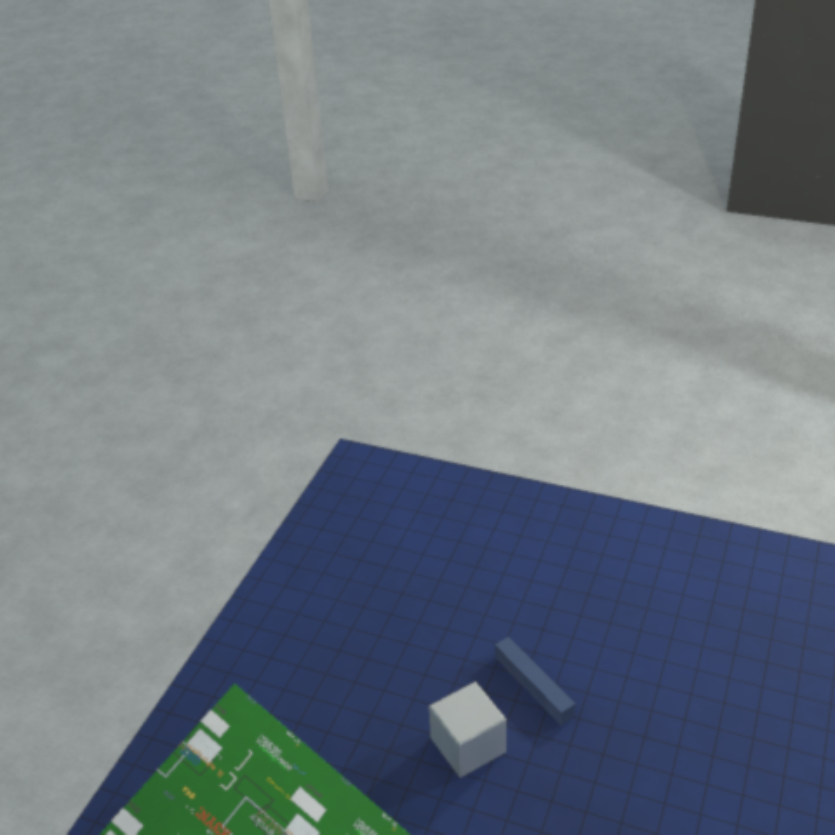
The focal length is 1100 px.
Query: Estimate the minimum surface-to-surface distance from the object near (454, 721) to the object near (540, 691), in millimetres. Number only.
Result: 37
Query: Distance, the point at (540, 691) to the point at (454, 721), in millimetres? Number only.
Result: 67
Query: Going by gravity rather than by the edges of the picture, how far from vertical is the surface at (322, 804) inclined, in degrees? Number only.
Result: 61
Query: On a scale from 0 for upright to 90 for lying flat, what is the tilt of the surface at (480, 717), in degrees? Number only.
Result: 90
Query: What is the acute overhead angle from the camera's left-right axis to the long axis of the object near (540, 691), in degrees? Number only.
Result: 56
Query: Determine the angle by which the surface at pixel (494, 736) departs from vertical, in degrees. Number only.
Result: 1
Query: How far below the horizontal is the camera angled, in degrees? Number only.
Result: 38
